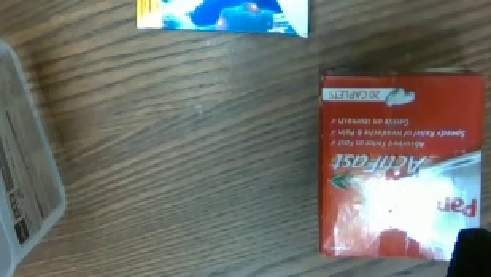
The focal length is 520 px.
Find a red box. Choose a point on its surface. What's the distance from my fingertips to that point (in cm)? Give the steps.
Where the fingertips would meet: pixel (196, 257), depth: about 9.5 cm
Red box: pixel (401, 120), depth: about 22.8 cm
Forward = object depth - fingertip depth = 22.8 - 9.5 = 13.3 cm
Right of the fingertips: about 9.1 cm
Down from the fingertips: about -1.2 cm
Distance = sqrt(forward^2 + right^2 + down^2) = sqrt(13.3^2 + 9.1^2 + (-1.2)^2) = 16.2 cm
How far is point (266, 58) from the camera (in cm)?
26.7
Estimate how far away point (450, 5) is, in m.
0.247
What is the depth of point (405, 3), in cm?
25.0
